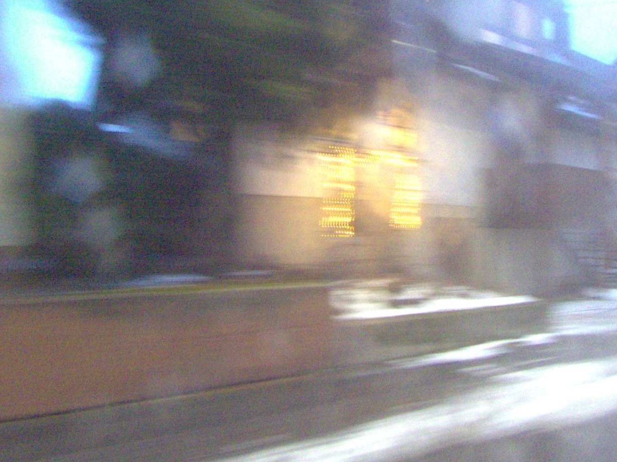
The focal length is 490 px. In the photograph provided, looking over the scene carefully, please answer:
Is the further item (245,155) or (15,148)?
(245,155)

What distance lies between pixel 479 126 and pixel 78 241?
788 centimetres

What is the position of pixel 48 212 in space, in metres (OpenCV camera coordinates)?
(-2.38, -0.16, 4.66)

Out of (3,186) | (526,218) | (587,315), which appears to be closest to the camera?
(3,186)

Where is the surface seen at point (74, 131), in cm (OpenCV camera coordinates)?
(-232, -95, 505)

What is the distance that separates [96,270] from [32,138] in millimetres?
1302

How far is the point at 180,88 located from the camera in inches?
157

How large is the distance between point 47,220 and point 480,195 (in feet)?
25.8

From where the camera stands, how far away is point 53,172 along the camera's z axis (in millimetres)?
4698

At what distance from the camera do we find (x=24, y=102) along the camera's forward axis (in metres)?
4.54

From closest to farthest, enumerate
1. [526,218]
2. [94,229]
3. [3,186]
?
[3,186] < [94,229] < [526,218]

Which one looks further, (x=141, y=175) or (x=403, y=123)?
(x=403, y=123)

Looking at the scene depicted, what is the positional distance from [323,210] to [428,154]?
2.67 m

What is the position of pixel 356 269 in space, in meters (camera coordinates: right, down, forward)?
(0.73, 0.55, 7.33)

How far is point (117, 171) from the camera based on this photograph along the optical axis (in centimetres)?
525

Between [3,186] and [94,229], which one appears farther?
[94,229]

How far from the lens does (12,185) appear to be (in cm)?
447

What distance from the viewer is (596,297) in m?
9.63

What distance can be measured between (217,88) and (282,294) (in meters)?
1.88

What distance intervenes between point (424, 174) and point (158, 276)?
578 centimetres

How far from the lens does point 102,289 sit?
3.97 metres

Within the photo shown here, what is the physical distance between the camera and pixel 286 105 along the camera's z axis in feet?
16.3

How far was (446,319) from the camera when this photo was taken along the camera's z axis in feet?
19.1
